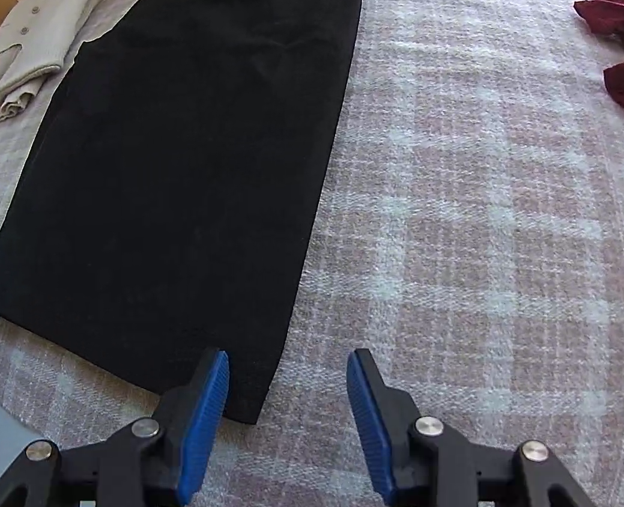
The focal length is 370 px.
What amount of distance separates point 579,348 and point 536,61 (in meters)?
0.170

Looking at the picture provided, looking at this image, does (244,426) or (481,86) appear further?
(481,86)

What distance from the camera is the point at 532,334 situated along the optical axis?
0.124m

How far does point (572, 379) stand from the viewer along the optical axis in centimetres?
11.4

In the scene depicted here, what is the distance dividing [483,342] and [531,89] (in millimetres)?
146

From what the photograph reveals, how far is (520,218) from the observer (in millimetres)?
143

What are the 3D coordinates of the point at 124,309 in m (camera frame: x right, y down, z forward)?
(-0.088, 0.026, 0.157)

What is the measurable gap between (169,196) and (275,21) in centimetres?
14.6

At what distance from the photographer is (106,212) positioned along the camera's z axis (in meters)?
0.178

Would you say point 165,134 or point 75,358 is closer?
point 75,358

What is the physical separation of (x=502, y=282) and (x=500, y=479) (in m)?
0.089

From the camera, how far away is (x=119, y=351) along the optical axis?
0.149 m

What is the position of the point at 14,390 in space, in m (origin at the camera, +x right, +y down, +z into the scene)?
(-0.174, 0.080, 0.154)

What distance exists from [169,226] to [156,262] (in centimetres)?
1.8

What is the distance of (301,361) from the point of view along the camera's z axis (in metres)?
0.138

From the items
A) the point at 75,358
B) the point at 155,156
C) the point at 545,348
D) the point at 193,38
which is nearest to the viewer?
the point at 545,348

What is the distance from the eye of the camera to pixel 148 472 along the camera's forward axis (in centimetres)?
6.2

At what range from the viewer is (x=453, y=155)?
0.160 meters

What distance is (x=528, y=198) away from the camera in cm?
14.5

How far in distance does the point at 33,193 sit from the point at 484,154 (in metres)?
0.270

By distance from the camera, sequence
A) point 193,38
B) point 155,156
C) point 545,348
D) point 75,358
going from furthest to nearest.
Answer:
point 193,38
point 155,156
point 75,358
point 545,348

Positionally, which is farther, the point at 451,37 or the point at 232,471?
the point at 451,37

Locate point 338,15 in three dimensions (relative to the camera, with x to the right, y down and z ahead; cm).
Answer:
(2.0, -16.0, 21.2)
